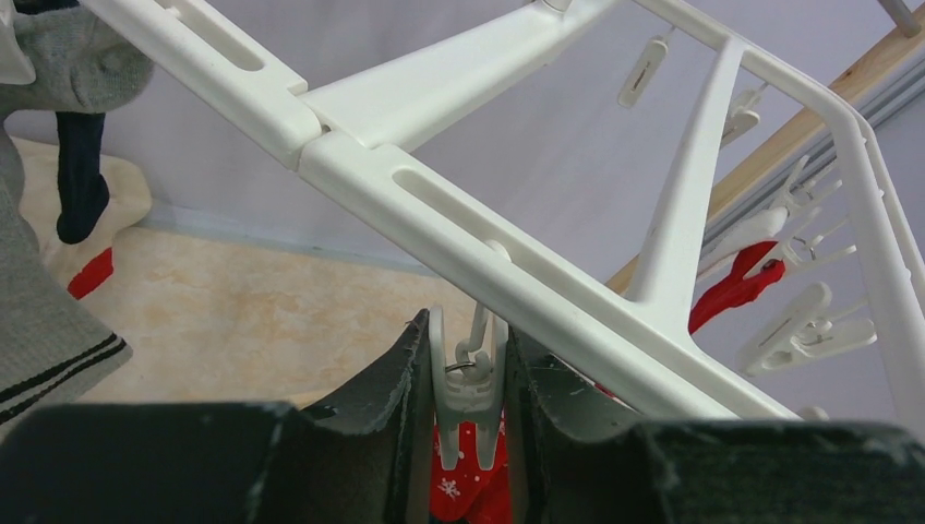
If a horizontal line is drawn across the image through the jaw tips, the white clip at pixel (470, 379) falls below it.
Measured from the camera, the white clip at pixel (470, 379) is 0.13 m away.
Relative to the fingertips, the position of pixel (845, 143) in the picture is higher.
